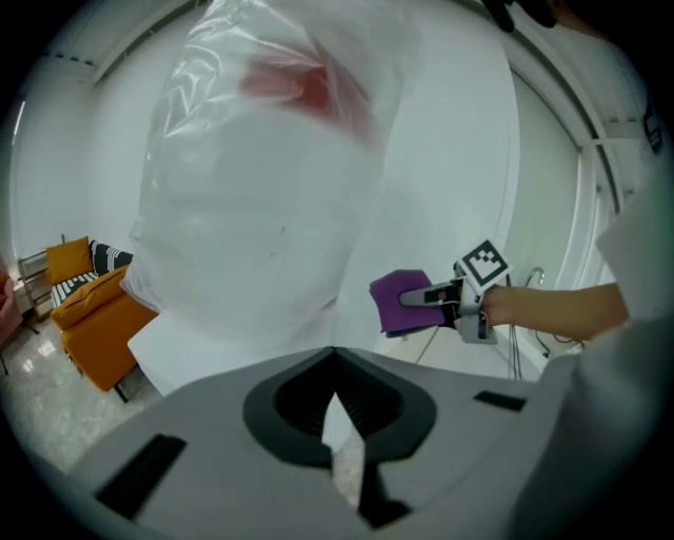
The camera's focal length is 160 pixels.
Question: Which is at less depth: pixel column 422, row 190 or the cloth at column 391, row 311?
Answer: cloth at column 391, row 311

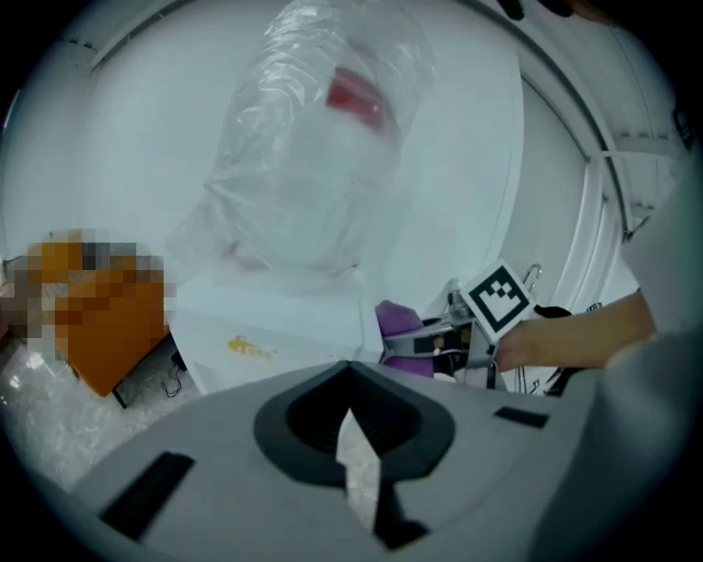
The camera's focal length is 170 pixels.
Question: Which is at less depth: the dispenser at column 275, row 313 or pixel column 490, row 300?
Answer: pixel column 490, row 300

